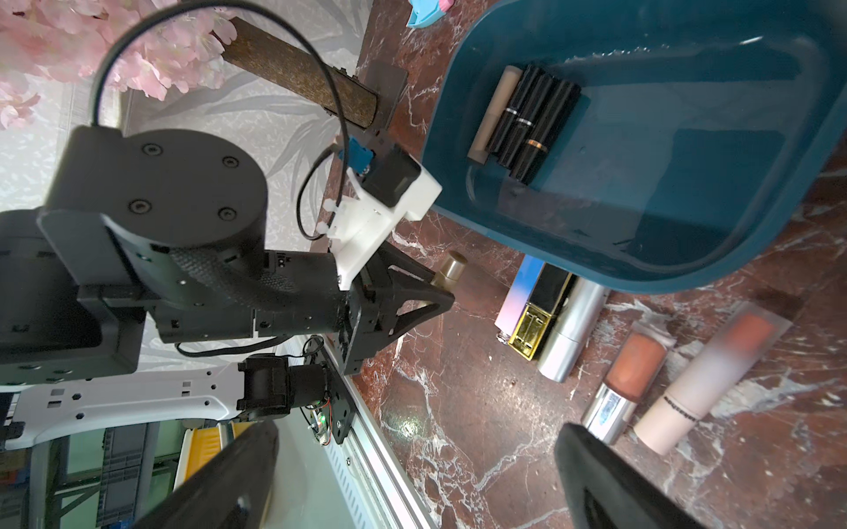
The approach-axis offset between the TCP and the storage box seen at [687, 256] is 0.104 metres.
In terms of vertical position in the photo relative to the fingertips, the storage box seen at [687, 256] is further up.
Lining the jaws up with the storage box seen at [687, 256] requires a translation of 0.166 metres to the right and 0.012 metres up.
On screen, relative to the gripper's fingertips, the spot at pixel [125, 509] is lower.
